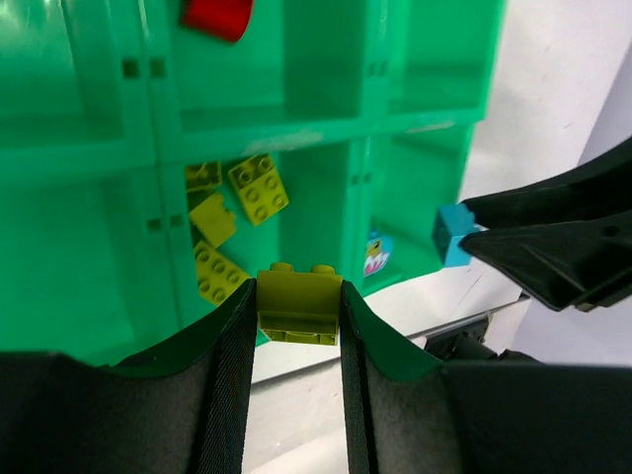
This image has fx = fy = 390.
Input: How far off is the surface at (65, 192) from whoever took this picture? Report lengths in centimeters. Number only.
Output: 20.5
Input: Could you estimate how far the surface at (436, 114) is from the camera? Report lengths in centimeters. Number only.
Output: 24.9
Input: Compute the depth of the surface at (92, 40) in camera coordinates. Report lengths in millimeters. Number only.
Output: 146
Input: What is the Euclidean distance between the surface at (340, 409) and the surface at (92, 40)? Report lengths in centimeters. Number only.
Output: 46.3
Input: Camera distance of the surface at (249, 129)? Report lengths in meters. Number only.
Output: 0.170
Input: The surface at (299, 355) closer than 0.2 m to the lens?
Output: No
